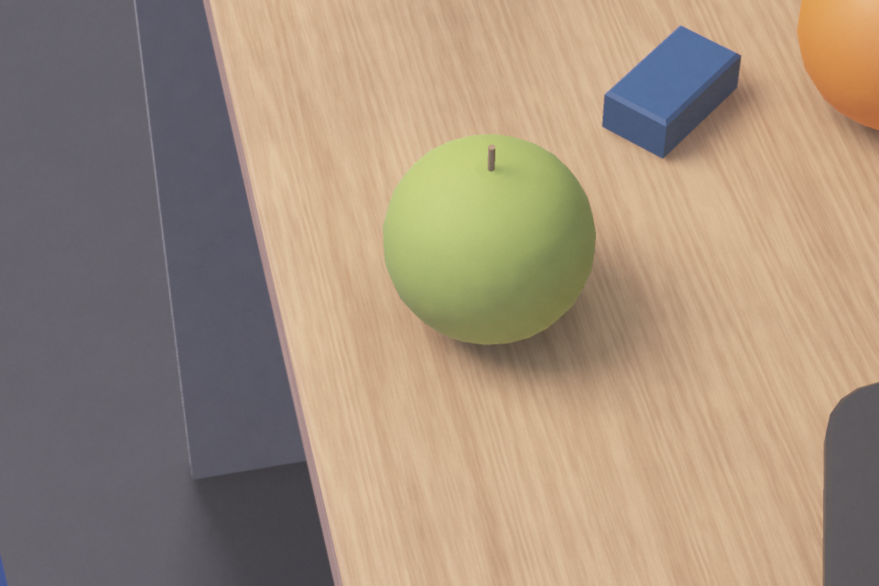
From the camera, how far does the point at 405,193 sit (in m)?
0.79

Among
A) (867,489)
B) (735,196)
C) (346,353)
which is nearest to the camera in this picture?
(867,489)

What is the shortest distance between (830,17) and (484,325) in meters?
0.18

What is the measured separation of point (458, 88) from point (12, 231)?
1177 millimetres

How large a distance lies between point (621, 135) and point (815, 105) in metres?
0.08

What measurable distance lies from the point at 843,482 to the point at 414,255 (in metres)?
0.16

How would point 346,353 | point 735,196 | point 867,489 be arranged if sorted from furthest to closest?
1. point 735,196
2. point 346,353
3. point 867,489

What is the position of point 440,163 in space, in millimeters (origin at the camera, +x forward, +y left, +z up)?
(785, 0, 44)

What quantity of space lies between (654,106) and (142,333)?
3.689 feet

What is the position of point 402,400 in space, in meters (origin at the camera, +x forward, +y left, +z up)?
(0.798, 0.013, -0.037)

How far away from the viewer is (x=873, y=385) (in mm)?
791

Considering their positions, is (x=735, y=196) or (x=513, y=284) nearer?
(x=513, y=284)

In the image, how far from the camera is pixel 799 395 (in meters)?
0.80

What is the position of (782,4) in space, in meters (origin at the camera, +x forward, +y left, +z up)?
(0.940, -0.139, 0.117)

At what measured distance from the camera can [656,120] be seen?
2.843ft

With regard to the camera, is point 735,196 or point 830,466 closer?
point 830,466

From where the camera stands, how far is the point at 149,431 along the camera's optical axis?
1.87 metres

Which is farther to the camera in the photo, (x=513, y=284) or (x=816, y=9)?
(x=816, y=9)

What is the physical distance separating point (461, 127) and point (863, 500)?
227 mm

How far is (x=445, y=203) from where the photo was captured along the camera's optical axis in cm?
77.3

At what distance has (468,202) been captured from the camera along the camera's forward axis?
0.77 m

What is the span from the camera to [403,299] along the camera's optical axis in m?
0.80

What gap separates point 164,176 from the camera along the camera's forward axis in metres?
1.59
